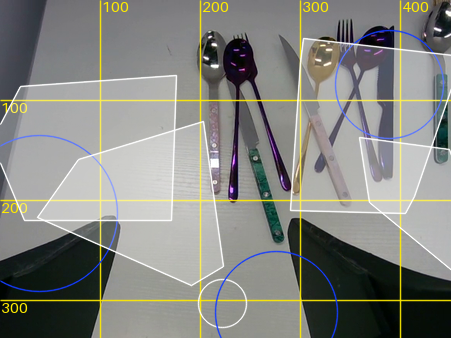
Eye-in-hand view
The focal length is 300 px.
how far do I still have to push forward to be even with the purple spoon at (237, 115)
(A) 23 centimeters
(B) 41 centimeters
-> A
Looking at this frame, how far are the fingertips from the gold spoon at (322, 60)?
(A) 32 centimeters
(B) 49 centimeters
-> A
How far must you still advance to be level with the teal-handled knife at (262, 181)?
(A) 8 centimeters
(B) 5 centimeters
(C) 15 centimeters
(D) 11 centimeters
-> C
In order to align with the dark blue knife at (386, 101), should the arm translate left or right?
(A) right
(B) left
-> A
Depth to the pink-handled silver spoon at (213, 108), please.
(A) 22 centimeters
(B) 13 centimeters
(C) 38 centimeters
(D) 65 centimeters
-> C
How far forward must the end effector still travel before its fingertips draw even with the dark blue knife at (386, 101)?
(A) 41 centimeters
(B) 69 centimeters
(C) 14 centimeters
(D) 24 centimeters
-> D
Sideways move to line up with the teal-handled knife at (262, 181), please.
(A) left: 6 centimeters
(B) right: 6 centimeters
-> B
